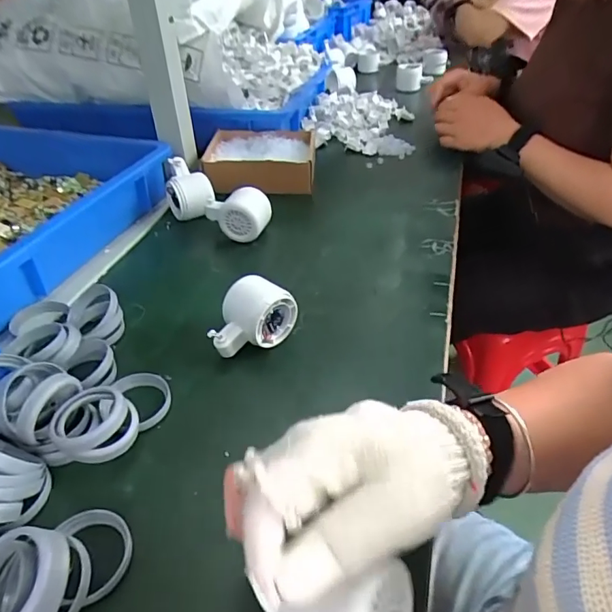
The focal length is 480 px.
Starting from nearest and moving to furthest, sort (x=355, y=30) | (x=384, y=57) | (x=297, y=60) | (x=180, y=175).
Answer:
(x=180, y=175)
(x=297, y=60)
(x=384, y=57)
(x=355, y=30)

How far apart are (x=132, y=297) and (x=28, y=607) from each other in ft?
1.092

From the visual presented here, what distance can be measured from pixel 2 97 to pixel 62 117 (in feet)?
0.424

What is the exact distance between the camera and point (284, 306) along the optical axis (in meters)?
0.456

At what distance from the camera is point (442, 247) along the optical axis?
0.594 m

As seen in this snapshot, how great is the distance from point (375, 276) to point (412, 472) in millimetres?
348

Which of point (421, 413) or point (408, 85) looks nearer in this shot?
point (421, 413)

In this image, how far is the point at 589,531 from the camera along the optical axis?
7.71 inches

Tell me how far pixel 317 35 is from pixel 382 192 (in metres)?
0.843

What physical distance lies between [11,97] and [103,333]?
30.08 inches

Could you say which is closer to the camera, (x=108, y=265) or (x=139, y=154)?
(x=108, y=265)

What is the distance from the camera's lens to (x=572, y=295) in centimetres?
83.3

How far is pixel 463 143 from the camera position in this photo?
2.593ft

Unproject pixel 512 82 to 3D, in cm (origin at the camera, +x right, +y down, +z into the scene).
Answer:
(40.3, -43.6, 92.6)

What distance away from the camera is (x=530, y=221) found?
84.5cm

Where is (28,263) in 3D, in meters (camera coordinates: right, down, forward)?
(-0.297, -0.046, 0.508)

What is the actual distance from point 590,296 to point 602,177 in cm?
22.7

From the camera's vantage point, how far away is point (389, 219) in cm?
66.5

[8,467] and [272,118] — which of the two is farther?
[272,118]

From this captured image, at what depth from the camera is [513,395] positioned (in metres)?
0.327

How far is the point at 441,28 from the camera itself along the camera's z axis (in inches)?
74.69

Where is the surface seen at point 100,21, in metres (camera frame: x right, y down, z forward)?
(-0.357, -0.494, 0.825)

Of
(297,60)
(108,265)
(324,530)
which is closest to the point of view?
(324,530)
